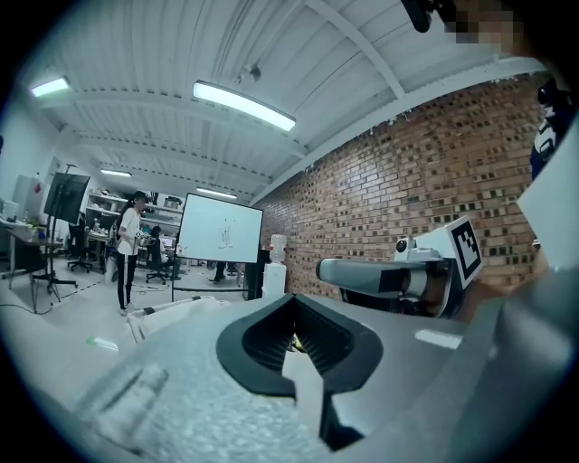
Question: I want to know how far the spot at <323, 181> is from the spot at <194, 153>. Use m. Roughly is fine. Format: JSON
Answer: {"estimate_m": 2.9}

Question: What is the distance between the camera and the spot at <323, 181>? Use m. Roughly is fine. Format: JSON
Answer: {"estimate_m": 1.8}

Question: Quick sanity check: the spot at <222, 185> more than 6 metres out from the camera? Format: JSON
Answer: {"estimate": false}

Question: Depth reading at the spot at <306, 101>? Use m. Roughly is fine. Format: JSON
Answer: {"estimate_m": 1.4}

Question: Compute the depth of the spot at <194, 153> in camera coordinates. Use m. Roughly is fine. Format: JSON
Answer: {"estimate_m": 2.5}

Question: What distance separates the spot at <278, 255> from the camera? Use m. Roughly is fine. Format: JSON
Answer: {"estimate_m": 2.1}

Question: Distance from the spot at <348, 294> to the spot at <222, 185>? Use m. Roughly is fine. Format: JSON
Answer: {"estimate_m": 4.8}

